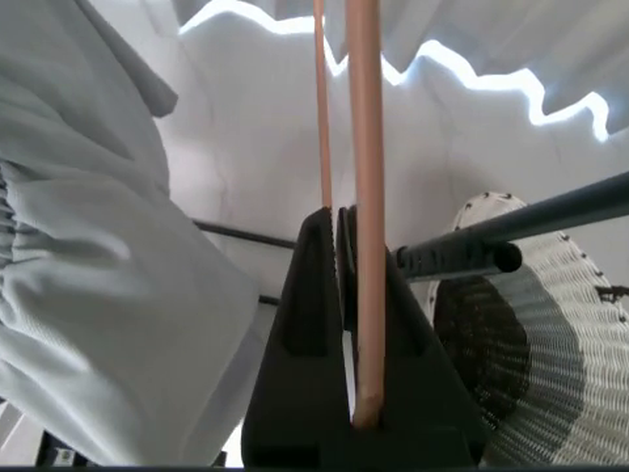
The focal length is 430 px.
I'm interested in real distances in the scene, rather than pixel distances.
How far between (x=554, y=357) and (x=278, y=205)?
0.704 meters

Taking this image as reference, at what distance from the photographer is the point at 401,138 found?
1160 mm

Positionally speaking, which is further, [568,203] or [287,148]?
[287,148]

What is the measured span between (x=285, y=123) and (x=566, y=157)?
0.810 metres

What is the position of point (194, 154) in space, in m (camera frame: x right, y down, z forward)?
(-0.312, -0.215, 1.094)

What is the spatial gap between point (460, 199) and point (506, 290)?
1.073 ft

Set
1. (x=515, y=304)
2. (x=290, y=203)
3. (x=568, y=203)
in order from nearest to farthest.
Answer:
(x=568, y=203)
(x=515, y=304)
(x=290, y=203)

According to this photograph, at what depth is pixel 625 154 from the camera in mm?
1248

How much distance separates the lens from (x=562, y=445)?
766mm

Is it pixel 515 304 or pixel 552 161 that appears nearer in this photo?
pixel 515 304

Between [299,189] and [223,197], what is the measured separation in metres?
0.198

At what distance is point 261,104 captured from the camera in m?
1.125

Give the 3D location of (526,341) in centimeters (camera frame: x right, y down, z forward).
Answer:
(46.1, 22.9, 92.7)

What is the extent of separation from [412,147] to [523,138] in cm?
33.2

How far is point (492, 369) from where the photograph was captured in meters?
0.954

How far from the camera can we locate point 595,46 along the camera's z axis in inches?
39.88

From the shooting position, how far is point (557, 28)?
99.6 cm

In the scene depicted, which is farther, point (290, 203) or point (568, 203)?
point (290, 203)

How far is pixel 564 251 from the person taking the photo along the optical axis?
719mm

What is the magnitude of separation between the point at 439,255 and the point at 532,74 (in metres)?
1.003

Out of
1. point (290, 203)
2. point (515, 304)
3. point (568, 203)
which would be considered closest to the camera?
point (568, 203)

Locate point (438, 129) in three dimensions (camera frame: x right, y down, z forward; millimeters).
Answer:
(343, -296, 1174)

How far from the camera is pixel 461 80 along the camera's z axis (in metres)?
1.192
